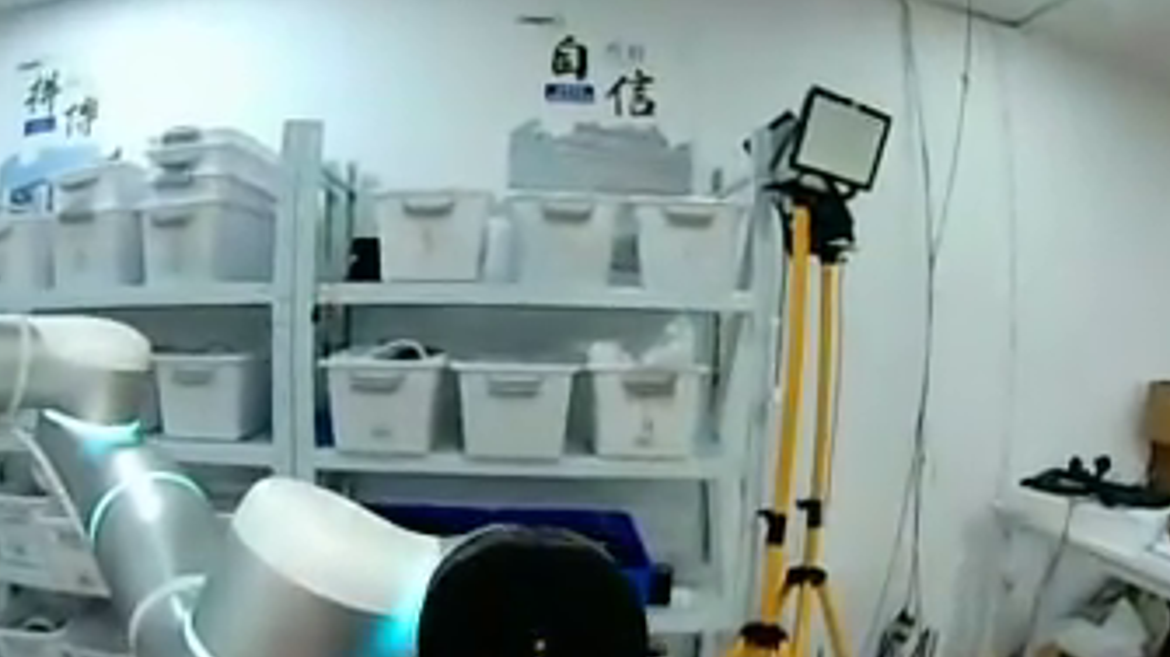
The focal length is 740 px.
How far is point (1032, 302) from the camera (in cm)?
231.4
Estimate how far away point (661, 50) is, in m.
2.233
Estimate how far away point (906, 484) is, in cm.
234.9
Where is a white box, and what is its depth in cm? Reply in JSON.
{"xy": [515, 400], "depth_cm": 172.6}
